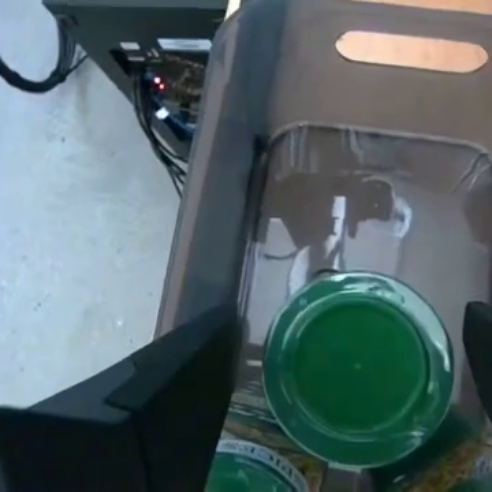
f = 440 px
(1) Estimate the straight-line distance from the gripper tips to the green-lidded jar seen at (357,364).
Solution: I'd put it at 1.6 centimetres.
